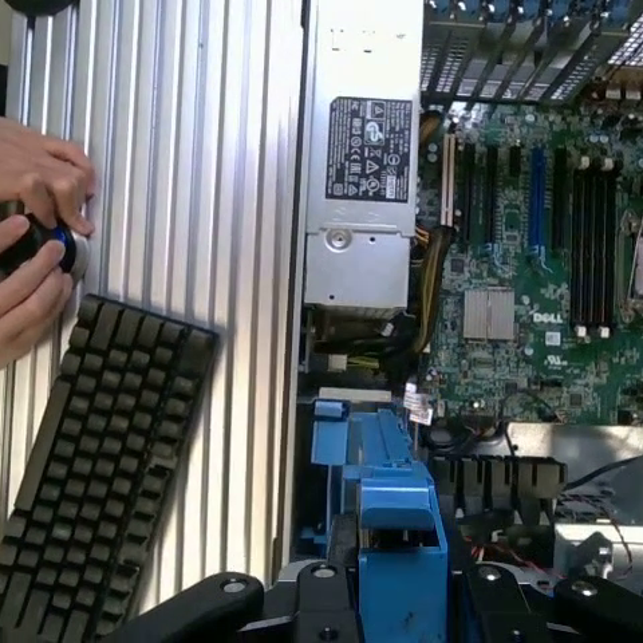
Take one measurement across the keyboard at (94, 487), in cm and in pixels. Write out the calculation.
True size ≈ 11.8 cm
Endpoints: (27, 465), (161, 510)
Size in pixels = √((161 - 27)² + (510 - 465)²) = 141 px
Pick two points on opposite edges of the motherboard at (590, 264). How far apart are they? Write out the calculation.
True size ≈ 28.9 cm
Endpoints: (590, 105), (590, 423)
Size in pixels = 423 - 105 = 318 px
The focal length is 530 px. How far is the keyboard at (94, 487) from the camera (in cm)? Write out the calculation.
Distance = focal length · true size / size in pixels = 530 · 11.8 / 141 = 44.4 cm
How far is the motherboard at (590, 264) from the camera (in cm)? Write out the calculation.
Distance = focal length · true size / size in pixels = 530 · 28.9 / 318 = 48.2 cm
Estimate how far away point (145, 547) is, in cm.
44.3
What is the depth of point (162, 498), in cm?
45.1
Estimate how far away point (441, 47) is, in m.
0.395
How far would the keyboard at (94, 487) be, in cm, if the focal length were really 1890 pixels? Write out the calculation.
Distance = focal length · true size / size in pixels = 1890 · 11.8 / 141 = 158.2 cm
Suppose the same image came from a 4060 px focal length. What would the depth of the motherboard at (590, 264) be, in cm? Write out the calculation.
Distance = focal length · true size / size in pixels = 4060 · 28.9 / 318 = 369.0 cm
